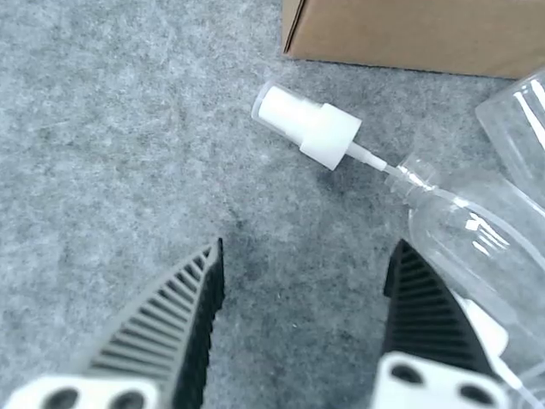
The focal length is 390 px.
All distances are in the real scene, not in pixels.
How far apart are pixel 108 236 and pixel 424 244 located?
118 millimetres

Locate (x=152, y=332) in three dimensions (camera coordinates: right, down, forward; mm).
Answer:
(-30, 32, 97)

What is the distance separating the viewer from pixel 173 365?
8.5 centimetres

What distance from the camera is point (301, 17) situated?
0.14 m

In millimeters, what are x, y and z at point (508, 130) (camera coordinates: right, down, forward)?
(98, -31, 162)

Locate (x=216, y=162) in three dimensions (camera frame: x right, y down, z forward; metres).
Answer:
(-0.022, -0.016, 0.149)

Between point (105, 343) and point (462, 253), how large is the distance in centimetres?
12.8

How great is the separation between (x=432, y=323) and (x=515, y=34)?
113mm

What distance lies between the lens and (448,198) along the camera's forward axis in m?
0.15

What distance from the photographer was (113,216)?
0.14 m

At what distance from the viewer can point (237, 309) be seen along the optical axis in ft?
0.46

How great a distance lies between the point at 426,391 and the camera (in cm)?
6.7

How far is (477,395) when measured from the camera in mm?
68

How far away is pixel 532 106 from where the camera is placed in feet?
0.54

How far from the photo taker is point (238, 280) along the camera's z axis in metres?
0.14

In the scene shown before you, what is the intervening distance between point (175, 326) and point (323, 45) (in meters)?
0.11

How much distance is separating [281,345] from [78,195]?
92 millimetres

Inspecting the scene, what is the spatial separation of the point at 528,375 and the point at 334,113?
0.12 metres
